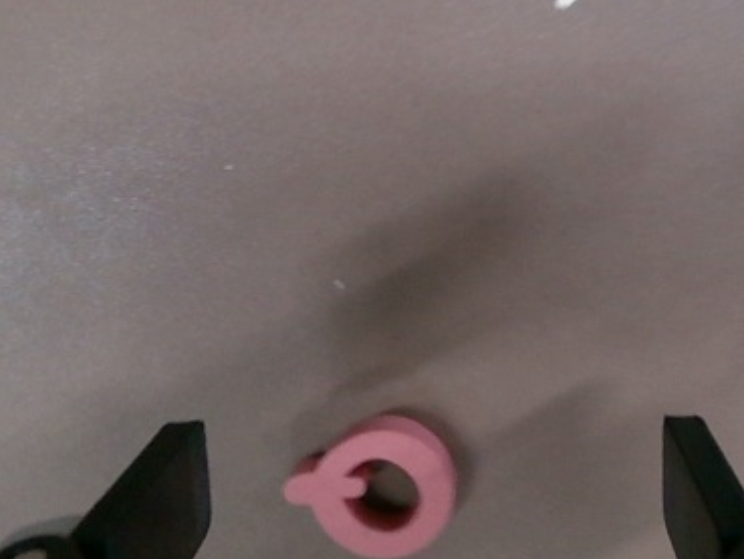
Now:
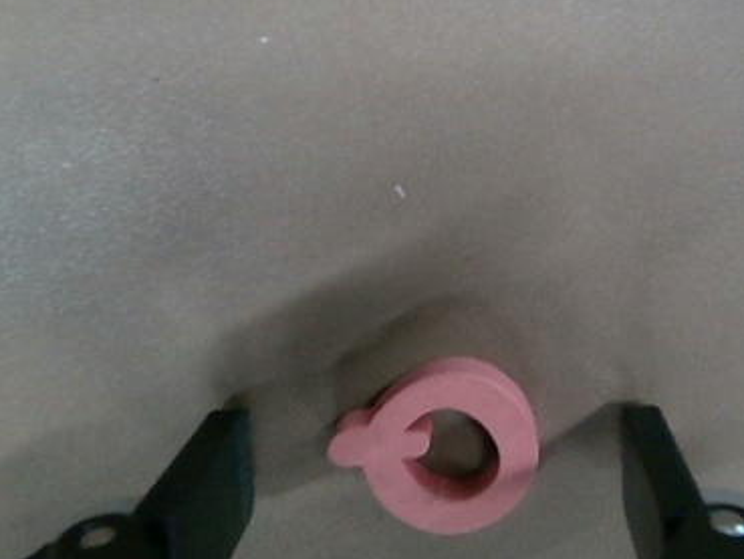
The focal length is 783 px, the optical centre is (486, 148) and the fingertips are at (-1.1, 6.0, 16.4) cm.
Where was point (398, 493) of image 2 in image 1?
[340, 526]
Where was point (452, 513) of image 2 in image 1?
[387, 541]
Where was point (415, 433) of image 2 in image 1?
[353, 479]
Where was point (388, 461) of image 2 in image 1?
[331, 500]
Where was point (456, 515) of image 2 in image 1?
[390, 543]
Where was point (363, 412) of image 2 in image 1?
[311, 460]
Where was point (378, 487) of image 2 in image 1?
[324, 521]
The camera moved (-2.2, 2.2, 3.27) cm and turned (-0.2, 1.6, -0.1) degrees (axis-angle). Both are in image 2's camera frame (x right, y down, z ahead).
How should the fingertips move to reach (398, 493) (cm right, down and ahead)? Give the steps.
In image 1: (340, 526)
Lens distortion: small
With the camera's turn undone = (340, 526) rotated by (0.2, -1.6, 0.1) degrees = (317, 524)
Parallax in x = 317 - 398 = -81 px
Pixels from centre = 317 - 486 = -169 px
Depth = (focal length * move right - pixels from centre * move ahead) / parallax = (783 * (-2.2) - (-169) * 3.27) / (-81) = (-1722.6 - (-552.63)) / (-81) = -1169.97 / (-81) = 14.4 cm
Right of the camera = (x - centre x) * depth / focal length = (398 - 486) * 14.4 / 783 = -1.6 cm
Down from the camera = (y - centre y) * depth / focal length = (493 - 148) * 14.4 / 783 = 6.3 cm
Offset = (right, down, depth) - fingertips = (-1.6, 6.3, 14.4) - (-1.1, 6.0, 16.4) = (-0.5, 0.3, -2.0) cm
Between the fingers? yes
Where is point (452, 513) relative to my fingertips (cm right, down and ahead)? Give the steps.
In image 1: (387, 541)
Lens distortion: small
With the camera's turn undone = (387, 541) rotated by (0.2, -1.6, 0.1) degrees = (364, 539)
Parallax in x = 364 - 452 = -88 px
Pixels from centre = 364 - 486 = -122 px
Depth = (focal length * move right - pixels from centre * move ahead) / parallax = (783 * (-2.2) - (-122) * 3.27) / (-88) = (-1722.6 - (-398.94)) / (-88) = -1323.66 / (-88) = 15.0 cm
Right of the camera = (x - centre x) * depth / focal length = (452 - 486) * 15.0 / 783 = -0.7 cm
Down from the camera = (y - centre y) * depth / focal length = (513 - 148) * 15.0 / 783 = 7.0 cm
Offset = (right, down, depth) - fingertips = (-0.7, 7.0, 15.0) - (-1.1, 6.0, 16.4) = (0.4, 1.0, -1.4) cm
Between the fingers? yes
